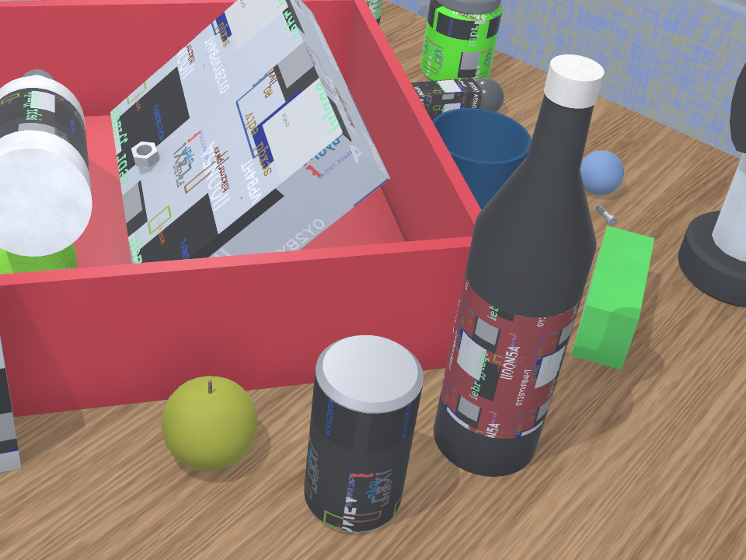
Depth of the can at <361, 432> from the viewer?

Roughly 637 millimeters

From where this photo was taken, how far away is the nut at <144, 150>?

Roughly 880 millimeters

How far does the camera sit from the bottle at <522, 288>?

Roughly 643 millimeters

am i right that point <52, 360> is further from camera than the block at <614, 298>

Nope

